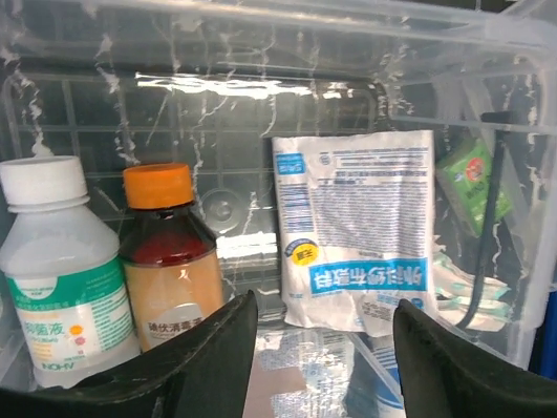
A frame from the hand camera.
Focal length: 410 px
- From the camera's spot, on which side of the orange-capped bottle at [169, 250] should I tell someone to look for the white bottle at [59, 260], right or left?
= left
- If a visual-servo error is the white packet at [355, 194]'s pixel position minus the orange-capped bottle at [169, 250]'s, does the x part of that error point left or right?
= right
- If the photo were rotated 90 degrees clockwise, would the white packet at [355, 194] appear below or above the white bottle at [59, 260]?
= below
